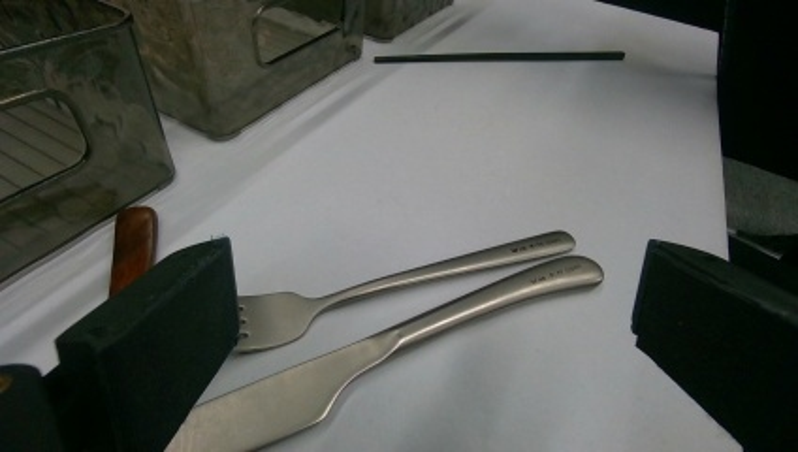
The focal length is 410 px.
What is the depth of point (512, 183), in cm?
23.5
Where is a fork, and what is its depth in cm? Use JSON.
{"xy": [277, 315], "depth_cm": 15.9}
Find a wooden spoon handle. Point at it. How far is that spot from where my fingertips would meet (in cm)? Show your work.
Where the fingertips would meet: pixel (433, 253), depth ≈ 11.4 cm
Wooden spoon handle: pixel (136, 219), depth ≈ 17.5 cm
Ahead = object depth − fingertip depth = 17.5 − 11.4 = 6.1 cm
Right of the fingertips ≈ -12.3 cm
Down from the fingertips ≈ -1.0 cm
Straight-line distance = √(ahead² + right² + down²) = √(6.1² + (-12.3)² + (-1.0)²) = 13.8 cm
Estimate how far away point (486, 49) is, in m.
0.357
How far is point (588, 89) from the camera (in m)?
0.329
